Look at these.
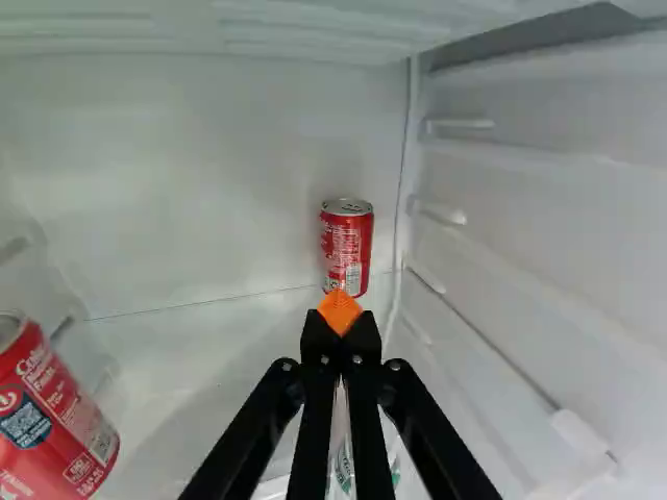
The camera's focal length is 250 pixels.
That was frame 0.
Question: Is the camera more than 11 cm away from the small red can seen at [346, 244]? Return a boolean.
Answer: True

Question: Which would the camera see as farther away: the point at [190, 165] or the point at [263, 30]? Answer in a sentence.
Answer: The point at [190, 165] sits farther back.

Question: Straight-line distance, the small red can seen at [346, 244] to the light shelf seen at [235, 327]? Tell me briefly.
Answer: About 18.9 cm, straight-line.

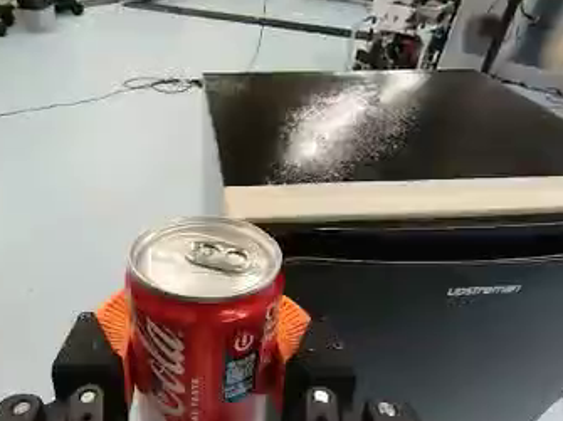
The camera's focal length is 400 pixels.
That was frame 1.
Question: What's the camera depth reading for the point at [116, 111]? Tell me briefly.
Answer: Close to 236.3 cm.

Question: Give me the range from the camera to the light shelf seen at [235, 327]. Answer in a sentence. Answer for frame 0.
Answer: The light shelf seen at [235, 327] sits about 32.1 cm away.

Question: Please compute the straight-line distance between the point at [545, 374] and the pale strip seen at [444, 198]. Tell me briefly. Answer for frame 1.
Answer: Looks like 30.4 cm.

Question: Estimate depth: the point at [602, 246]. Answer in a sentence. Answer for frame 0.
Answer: I'd estimate 14.5 cm.

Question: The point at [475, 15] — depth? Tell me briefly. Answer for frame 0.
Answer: Approximately 10.9 cm.

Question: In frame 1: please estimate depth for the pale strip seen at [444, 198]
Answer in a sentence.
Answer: The camera is 41.3 cm from the pale strip seen at [444, 198].

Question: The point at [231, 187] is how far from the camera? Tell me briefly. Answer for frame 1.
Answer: 39.3 cm.

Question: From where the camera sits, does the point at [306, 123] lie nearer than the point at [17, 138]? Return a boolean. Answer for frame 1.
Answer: True

